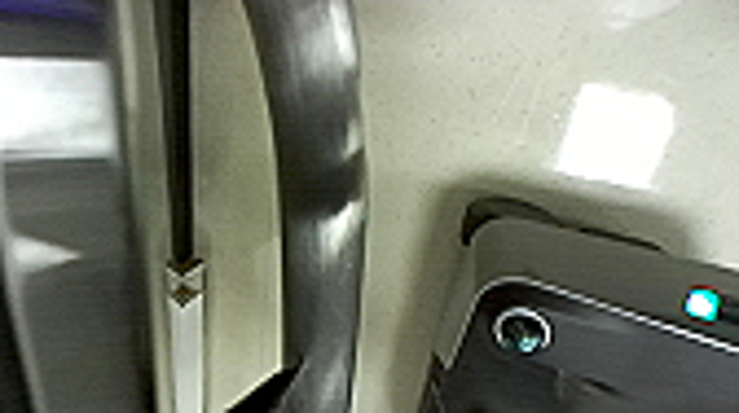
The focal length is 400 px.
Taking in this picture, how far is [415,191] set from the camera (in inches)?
27.24

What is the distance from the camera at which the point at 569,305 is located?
0.382m

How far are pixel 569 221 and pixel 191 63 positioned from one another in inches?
28.61

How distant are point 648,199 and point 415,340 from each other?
0.473 meters

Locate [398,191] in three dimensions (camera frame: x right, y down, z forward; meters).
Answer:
(0.052, -0.028, 0.702)

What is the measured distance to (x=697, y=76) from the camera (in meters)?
0.519

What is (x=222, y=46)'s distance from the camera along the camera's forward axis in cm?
72.0

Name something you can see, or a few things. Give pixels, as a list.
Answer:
- brushed-metal bar handle (310, 191)

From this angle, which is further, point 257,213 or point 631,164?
point 257,213

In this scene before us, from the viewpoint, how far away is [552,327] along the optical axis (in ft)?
1.285

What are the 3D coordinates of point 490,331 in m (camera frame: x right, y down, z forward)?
(0.128, 0.132, 0.418)

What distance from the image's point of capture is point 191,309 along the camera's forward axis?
2.714ft

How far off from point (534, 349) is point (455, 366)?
0.309 ft

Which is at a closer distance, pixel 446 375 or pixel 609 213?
pixel 446 375

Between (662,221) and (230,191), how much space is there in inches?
29.86

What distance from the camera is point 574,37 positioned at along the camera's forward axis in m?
0.550

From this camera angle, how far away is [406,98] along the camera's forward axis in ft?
2.122

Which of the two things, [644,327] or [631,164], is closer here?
[644,327]
